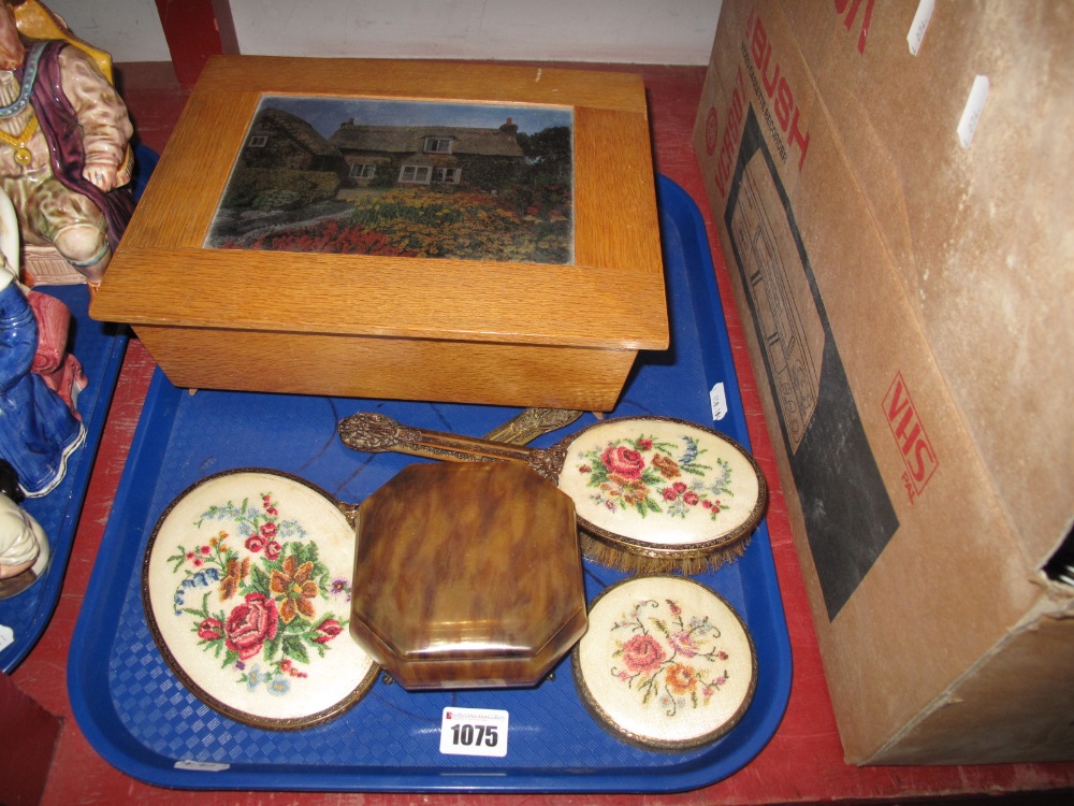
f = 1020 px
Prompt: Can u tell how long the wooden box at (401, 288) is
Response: Approx. 28.5 cm

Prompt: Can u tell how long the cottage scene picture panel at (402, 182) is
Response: Approx. 19.4 cm

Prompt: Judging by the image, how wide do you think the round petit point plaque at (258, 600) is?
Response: Approx. 13.0 cm

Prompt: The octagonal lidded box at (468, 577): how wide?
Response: Approx. 10.0 cm

